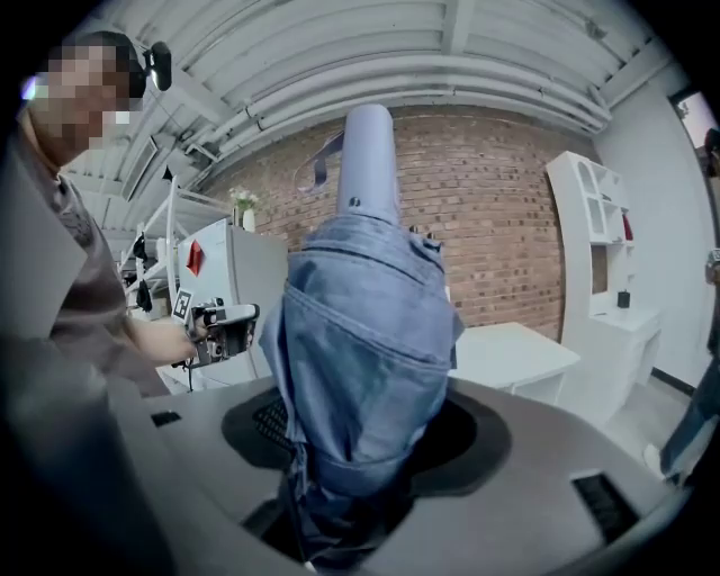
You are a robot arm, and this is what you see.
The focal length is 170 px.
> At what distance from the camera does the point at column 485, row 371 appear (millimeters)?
594 mm.
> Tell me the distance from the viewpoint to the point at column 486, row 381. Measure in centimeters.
53.4 cm.
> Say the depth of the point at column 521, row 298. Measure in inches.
38.8 in.
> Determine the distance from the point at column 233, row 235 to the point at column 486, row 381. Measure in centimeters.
130.4 cm.
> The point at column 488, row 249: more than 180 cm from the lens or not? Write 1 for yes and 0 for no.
0
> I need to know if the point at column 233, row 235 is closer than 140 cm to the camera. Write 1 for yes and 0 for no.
1
